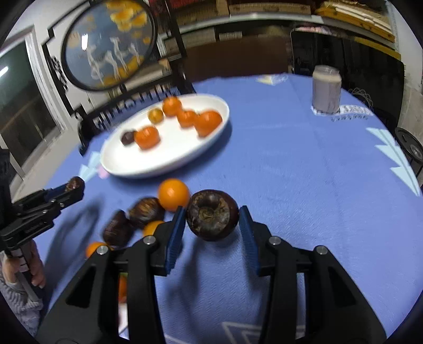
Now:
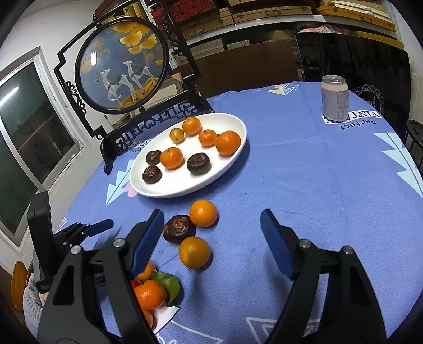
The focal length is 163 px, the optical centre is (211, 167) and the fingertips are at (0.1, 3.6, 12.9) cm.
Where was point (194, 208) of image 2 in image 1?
[164, 188]
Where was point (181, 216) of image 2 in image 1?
[150, 198]
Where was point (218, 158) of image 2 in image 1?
[196, 139]
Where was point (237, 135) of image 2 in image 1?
[218, 116]
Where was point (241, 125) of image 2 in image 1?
[224, 106]
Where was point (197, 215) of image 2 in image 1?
[167, 197]
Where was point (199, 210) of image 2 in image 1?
[169, 191]
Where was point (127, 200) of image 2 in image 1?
[97, 181]
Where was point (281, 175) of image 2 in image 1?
[266, 158]
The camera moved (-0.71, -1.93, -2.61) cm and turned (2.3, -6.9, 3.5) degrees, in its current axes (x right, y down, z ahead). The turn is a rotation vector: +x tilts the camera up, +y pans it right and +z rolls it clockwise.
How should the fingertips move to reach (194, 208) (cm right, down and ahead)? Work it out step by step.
Same point in image 1: (164, 188)
Lens distortion: small
Without the rotation = (164, 188) rotated by (-2.3, 6.9, -3.5) degrees = (186, 196)
Disparity in y = 196 - 208 = -12 px
Pixels from centre = 196 - 167 = 29 px
Depth = (focal length * move down - pixels from centre * move ahead) / disparity = (163 * (-1.93) - 29 * (-2.61)) / (-12) = (-314.59 - (-75.69)) / (-12) = -238.9 / (-12) = 19.9 cm
Right of the camera = (x - centre x) * depth / focal length = (194 - 211) * 19.9 / 163 = -2.1 cm
Down from the camera = (y - centre y) * depth / focal length = (208 - 167) * 19.9 / 163 = 5.0 cm
From the fingertips = (right, down, depth) - fingertips = (-2.1, 5.0, 19.9) - (0.1, 3.6, 12.9) = (-2.2, 1.4, 7.0) cm
Between the fingers? no
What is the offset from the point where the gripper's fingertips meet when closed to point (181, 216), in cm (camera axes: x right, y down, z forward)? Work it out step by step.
Same point in image 1: (150, 198)
Lens distortion: small
Without the rotation = (150, 198) rotated by (-2.3, 6.9, -3.5) degrees = (173, 207)
Disparity in y = 207 - 216 = -9 px, too small to triangulate
Estimated depth: about 21.3 cm
Right of the camera: about -4.1 cm
Down from the camera: about 6.7 cm
From the fingertips = (right, down, depth) - fingertips = (-4.1, 6.7, 21.3) - (0.1, 3.6, 12.9) = (-4.2, 3.1, 8.4) cm
Between the fingers? no
